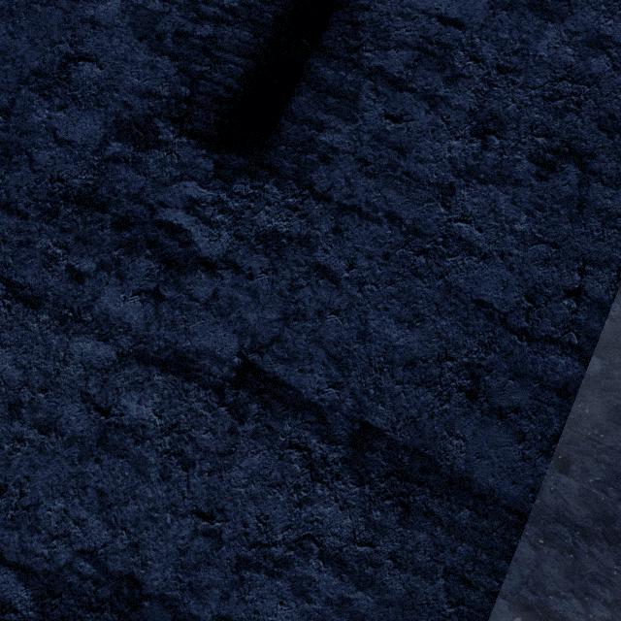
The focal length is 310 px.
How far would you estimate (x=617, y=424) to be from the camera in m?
3.25

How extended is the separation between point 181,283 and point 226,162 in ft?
1.80

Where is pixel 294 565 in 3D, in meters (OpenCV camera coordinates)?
(-0.06, 0.96, 1.17)

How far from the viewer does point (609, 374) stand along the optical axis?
3.42 m

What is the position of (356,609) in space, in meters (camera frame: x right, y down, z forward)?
(0.17, 1.11, 1.15)

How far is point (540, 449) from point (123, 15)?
2.55m

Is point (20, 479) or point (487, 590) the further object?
point (20, 479)

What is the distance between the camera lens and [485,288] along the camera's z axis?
124cm

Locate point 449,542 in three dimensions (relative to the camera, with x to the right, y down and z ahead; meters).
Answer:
(0.52, 0.87, 1.16)

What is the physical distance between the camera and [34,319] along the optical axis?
1285mm

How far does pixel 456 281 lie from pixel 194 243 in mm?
1086

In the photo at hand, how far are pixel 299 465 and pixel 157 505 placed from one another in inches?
22.5

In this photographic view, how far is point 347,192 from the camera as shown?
1297mm

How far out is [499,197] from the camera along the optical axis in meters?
1.28

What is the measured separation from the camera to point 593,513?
3.16 meters

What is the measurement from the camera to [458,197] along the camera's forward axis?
1281 mm

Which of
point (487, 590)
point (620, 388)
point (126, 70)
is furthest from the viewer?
point (620, 388)

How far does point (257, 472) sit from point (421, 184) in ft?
4.37

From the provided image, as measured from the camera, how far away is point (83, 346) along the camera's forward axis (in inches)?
49.9

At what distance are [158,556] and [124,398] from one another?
0.61m

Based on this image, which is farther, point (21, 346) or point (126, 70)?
point (126, 70)

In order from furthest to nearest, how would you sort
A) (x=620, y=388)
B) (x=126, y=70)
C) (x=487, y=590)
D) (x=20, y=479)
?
1. (x=620, y=388)
2. (x=126, y=70)
3. (x=20, y=479)
4. (x=487, y=590)
